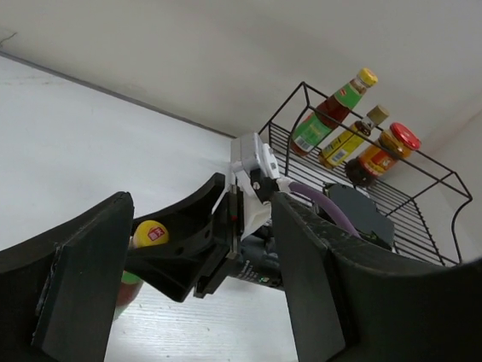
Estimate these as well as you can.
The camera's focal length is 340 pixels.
The sauce bottle located at (316, 127) is how far from the camera? About 59.3cm.
From the camera, how far is the jar located at (398, 140)? About 60.5cm.
What's the sauce bottle located at (316, 127)'s width? About 4.6cm.
